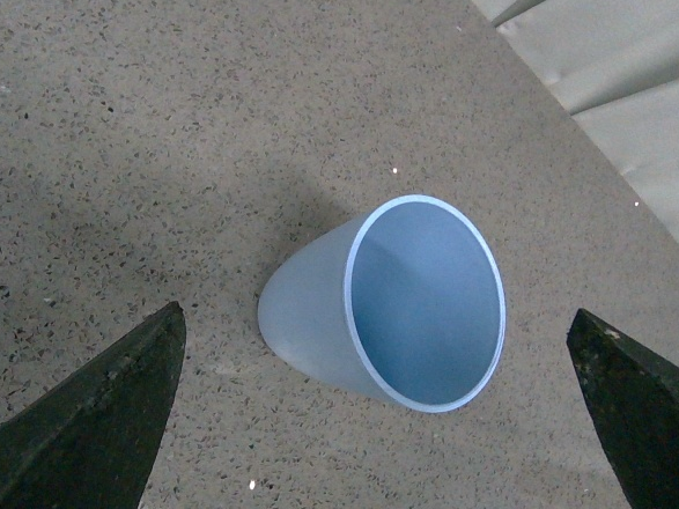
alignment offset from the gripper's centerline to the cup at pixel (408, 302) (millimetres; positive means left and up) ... [-28, -68]
